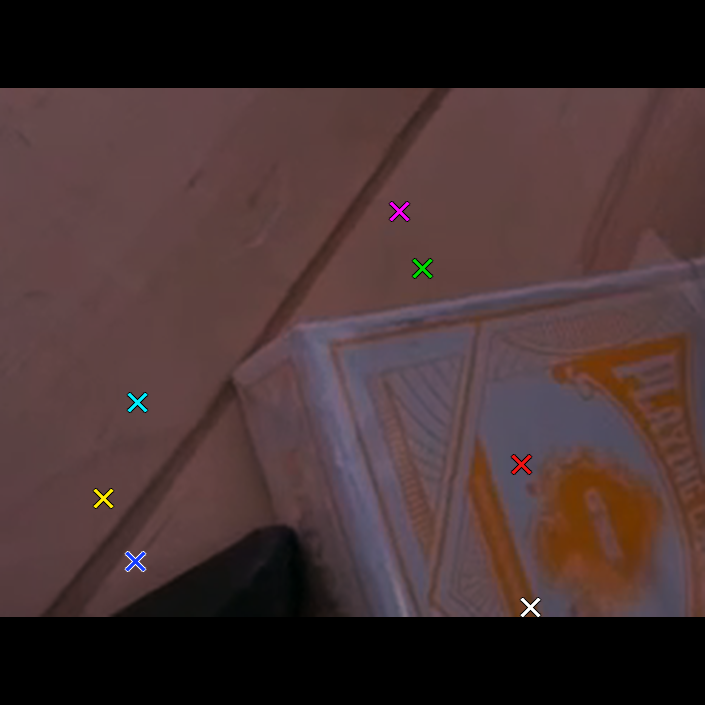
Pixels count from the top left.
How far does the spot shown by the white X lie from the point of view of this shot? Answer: 0.10 m.
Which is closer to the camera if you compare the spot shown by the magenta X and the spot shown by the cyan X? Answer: The spot shown by the cyan X.
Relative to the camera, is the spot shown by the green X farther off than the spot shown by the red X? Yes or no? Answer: Yes.
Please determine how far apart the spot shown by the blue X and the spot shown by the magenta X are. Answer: 0.06 m.
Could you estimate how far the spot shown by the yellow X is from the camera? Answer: 0.10 m.
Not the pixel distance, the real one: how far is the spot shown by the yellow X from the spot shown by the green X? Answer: 0.05 m.
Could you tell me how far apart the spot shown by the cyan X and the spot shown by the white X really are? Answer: 0.05 m.
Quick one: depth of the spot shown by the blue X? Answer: 0.10 m.
